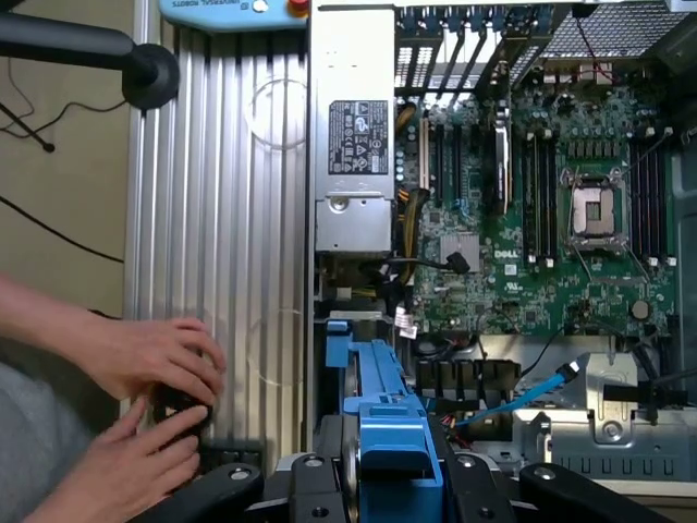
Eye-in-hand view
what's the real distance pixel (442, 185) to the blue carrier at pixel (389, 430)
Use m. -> Somewhere around 0.437 m.
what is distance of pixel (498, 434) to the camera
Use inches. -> Looks like 16.2 in.
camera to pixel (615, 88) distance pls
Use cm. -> Looks like 50.1 cm.
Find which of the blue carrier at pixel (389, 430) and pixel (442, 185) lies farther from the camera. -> Pixel (442, 185) is further.
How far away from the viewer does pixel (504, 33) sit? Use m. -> It's roughly 0.398 m from the lens.
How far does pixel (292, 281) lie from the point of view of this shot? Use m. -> 0.533 m, roughly.
